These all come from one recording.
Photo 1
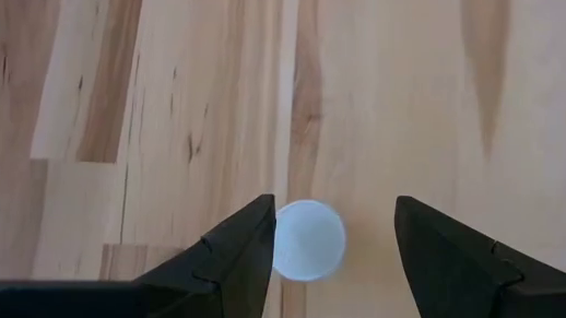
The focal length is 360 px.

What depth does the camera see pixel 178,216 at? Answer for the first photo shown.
Around 18.5 centimeters
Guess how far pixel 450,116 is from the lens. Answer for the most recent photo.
Around 18.7 centimeters
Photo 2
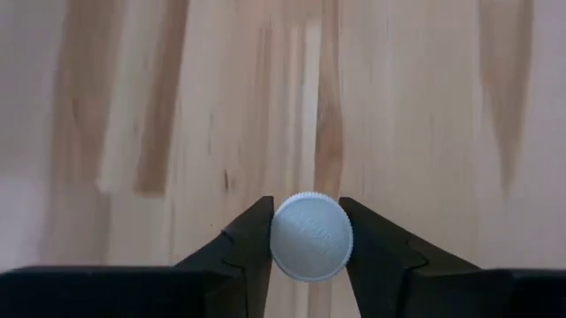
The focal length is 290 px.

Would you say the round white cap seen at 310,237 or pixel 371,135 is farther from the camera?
Pixel 371,135
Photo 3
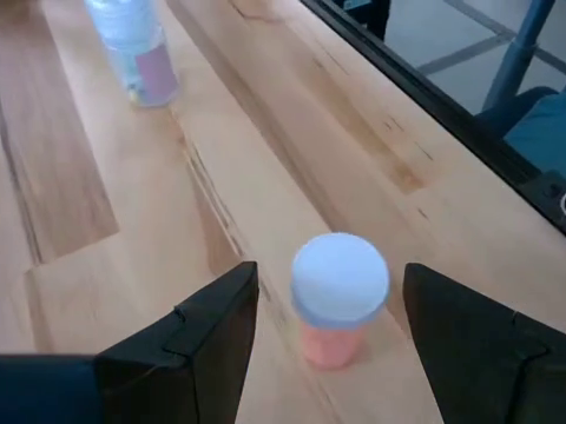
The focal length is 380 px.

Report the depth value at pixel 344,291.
Around 9.5 centimeters
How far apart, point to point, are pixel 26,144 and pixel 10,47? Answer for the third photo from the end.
Around 5.6 centimeters
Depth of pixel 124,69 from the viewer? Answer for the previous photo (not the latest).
Around 19.1 centimeters
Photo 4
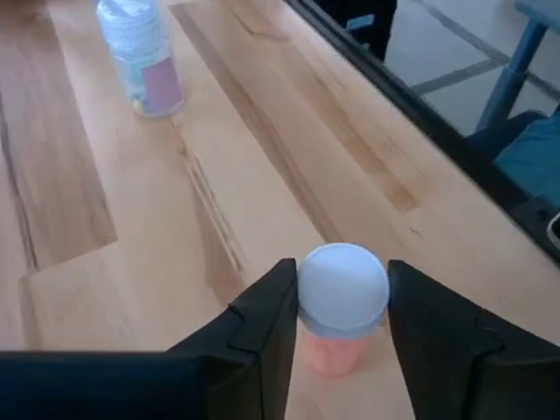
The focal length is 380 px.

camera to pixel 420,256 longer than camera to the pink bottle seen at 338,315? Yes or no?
Yes
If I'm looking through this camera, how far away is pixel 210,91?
Around 25.3 centimeters
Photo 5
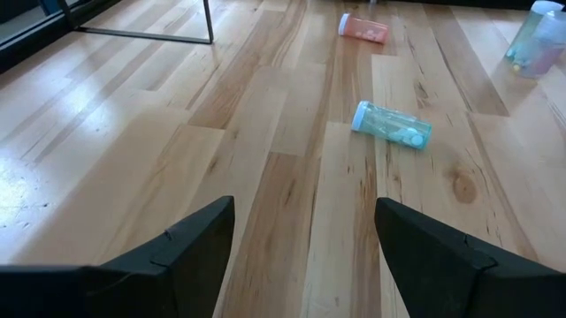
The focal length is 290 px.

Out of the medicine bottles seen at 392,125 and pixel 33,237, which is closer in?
Pixel 33,237
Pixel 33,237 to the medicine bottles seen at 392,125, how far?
Around 27.2 centimeters
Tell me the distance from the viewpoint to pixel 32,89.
Around 29.4 centimeters
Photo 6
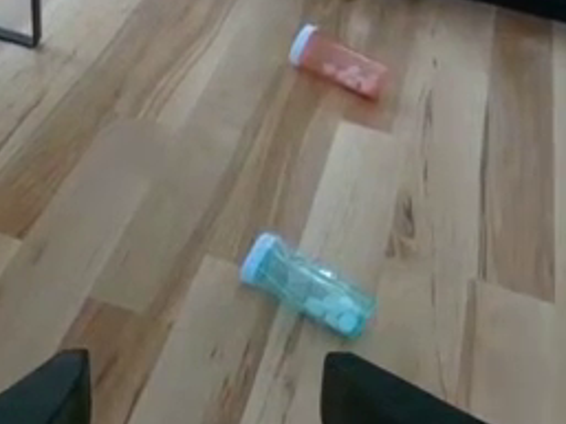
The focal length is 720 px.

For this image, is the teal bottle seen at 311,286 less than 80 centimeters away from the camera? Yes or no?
Yes
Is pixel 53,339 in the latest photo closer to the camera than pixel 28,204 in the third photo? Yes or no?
No
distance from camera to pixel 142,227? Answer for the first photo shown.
Around 18.5 centimeters
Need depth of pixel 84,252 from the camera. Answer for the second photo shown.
Around 17.6 centimeters
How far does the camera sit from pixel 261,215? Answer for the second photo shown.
Around 8.6 centimeters
